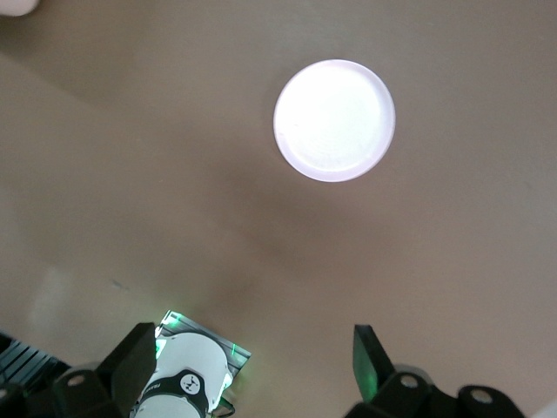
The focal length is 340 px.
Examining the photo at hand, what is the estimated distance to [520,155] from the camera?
1.756 ft

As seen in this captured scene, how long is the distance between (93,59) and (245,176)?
306 mm

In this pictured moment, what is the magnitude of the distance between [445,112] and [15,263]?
0.848m

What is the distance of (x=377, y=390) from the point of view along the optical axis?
11.3 cm

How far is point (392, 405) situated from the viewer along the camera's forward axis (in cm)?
9.4

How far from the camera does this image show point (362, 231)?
1.959 feet

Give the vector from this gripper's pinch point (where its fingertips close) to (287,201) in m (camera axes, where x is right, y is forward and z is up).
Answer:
(0.023, 0.426, 0.075)

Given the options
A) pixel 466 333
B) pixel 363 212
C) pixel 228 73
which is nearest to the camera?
pixel 228 73

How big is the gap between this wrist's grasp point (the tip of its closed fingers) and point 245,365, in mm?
617

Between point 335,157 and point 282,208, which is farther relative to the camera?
point 282,208

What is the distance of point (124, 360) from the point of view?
119mm

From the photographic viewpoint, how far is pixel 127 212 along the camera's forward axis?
618 millimetres

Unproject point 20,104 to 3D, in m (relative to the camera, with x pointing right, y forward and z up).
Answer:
(-0.443, 0.568, 0.179)

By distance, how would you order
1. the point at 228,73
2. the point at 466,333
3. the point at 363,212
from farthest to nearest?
the point at 466,333 → the point at 363,212 → the point at 228,73

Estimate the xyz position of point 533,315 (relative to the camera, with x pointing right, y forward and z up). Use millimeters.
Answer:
(476, 627, -198)

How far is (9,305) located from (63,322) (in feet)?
0.386

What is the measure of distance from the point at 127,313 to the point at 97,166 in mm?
309

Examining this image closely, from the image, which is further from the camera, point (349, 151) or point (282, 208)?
point (282, 208)

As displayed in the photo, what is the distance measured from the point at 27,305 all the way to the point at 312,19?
30.93 inches

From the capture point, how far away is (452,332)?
2.137ft

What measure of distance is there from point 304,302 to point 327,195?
0.220 meters

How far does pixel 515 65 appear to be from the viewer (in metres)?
0.494

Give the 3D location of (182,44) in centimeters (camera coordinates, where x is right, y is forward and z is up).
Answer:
(-15.3, 51.9, 25.7)

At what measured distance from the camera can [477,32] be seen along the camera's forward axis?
1.589 ft

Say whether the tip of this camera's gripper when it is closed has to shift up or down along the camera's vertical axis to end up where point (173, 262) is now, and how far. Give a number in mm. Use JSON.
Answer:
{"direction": "down", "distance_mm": 40}

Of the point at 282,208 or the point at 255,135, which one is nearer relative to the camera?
the point at 255,135

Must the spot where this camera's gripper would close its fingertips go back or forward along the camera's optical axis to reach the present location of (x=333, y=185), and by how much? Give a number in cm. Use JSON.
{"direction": "forward", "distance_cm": 41.0}
